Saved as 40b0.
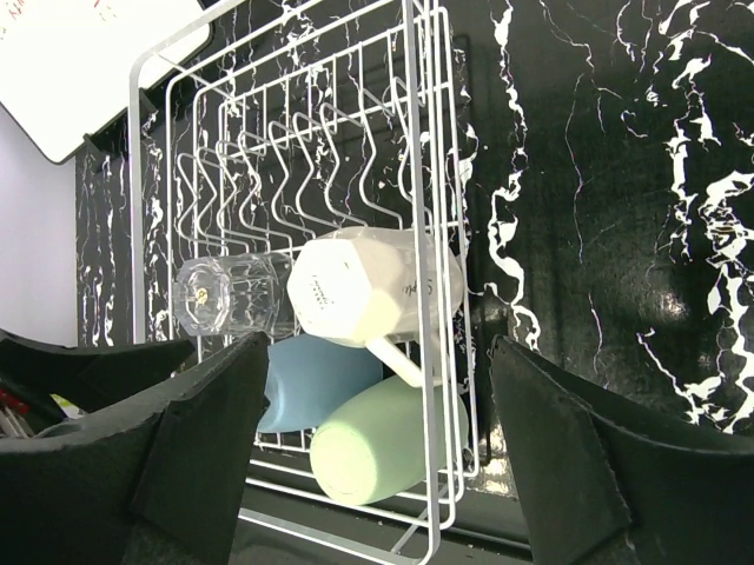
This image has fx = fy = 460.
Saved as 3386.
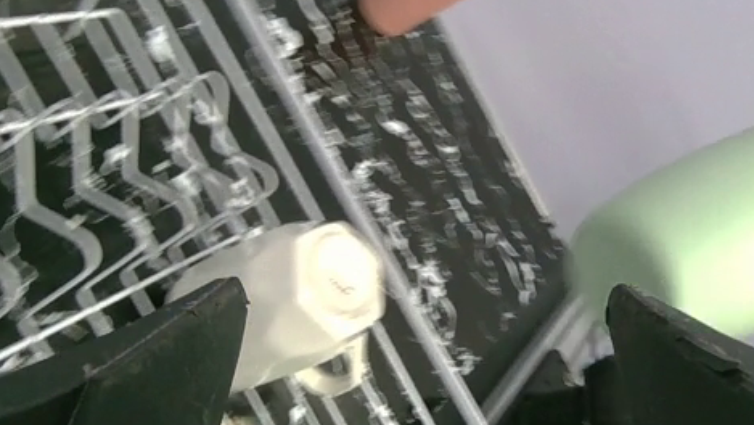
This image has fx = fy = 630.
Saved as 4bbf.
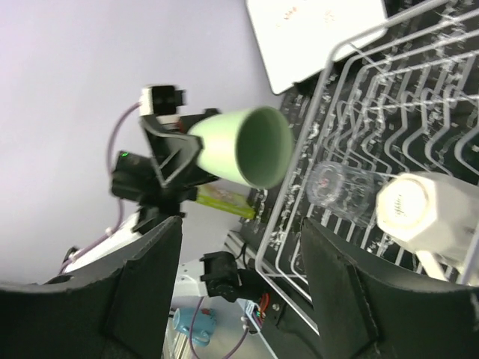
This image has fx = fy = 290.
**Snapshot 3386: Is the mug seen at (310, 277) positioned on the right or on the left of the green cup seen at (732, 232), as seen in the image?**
left

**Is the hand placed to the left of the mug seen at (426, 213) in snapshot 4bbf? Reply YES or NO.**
YES

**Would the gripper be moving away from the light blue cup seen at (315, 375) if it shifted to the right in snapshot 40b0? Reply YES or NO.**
YES

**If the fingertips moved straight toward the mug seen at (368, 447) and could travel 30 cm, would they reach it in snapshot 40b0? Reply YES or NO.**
YES

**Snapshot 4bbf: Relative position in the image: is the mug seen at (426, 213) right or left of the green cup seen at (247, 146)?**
right

